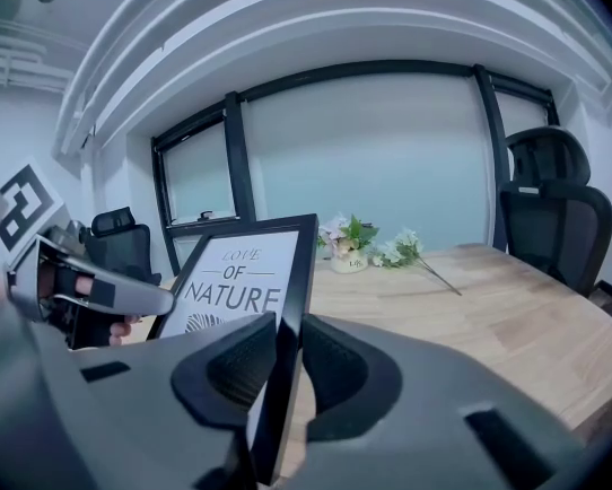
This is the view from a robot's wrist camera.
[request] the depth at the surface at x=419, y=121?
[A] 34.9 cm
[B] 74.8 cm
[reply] [B]
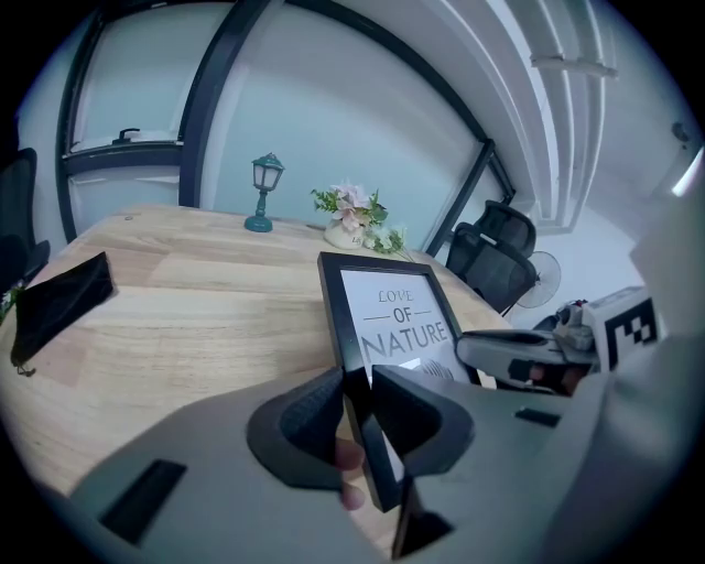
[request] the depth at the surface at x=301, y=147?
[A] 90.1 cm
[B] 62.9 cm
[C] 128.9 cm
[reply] [B]
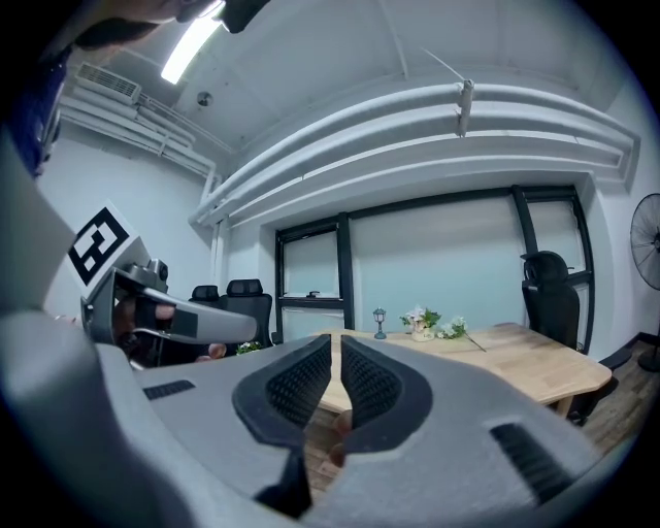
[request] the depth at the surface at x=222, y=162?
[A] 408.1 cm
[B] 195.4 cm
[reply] [B]
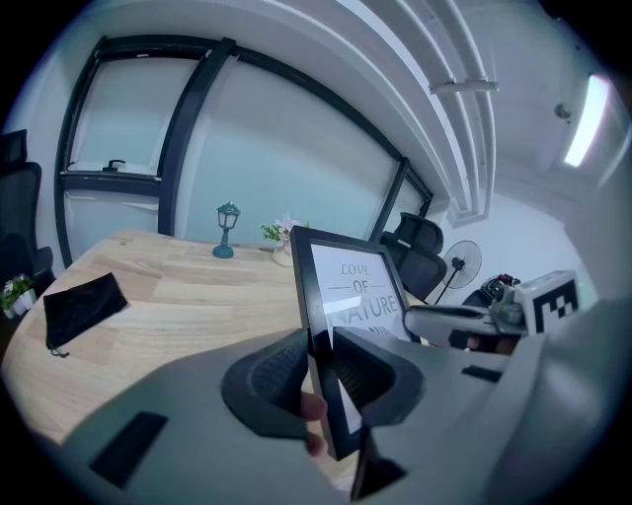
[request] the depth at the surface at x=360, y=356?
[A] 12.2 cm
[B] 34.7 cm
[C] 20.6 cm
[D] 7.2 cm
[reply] [D]
